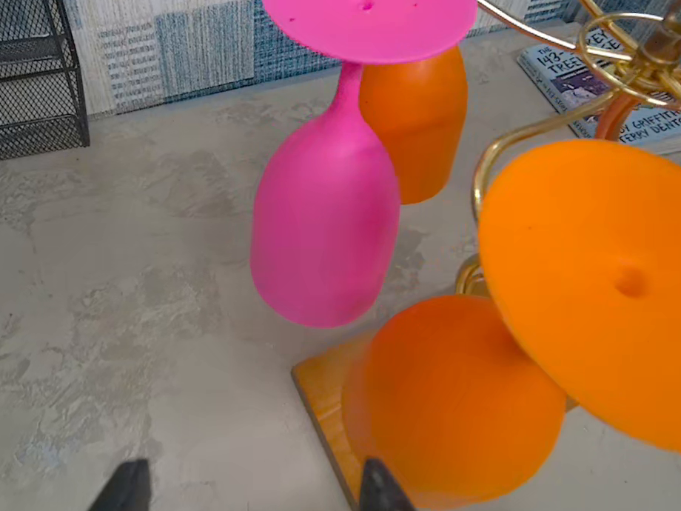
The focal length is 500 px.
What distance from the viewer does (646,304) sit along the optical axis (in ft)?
0.434

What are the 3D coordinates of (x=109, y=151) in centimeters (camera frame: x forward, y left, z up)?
(55.6, 28.2, 11.8)

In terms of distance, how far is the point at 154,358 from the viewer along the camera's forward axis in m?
0.437

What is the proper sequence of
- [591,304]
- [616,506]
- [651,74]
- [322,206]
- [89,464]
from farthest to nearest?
1. [616,506]
2. [89,464]
3. [322,206]
4. [651,74]
5. [591,304]

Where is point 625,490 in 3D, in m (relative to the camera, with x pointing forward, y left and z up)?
(0.460, -0.216, -0.169)

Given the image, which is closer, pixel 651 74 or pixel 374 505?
pixel 374 505

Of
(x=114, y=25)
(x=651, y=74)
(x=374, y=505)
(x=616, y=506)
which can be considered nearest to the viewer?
(x=374, y=505)

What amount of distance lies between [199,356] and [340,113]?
0.292 meters

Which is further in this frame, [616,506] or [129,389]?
[616,506]

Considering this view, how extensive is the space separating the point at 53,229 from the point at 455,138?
0.410 metres

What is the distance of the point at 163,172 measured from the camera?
1.812 ft

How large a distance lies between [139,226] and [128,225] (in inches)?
0.50

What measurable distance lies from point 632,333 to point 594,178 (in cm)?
4.1

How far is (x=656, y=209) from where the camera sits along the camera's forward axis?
0.475 feet

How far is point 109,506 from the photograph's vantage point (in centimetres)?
7.6

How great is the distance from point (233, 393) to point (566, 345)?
0.356m

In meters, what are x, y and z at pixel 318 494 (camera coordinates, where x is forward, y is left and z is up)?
(0.409, 0.022, -0.171)

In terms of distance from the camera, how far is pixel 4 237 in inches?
18.55

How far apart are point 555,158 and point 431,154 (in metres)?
0.196

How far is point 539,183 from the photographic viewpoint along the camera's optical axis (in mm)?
145

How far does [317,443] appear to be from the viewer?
1.403ft

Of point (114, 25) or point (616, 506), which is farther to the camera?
point (114, 25)

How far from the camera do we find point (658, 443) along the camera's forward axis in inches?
4.60
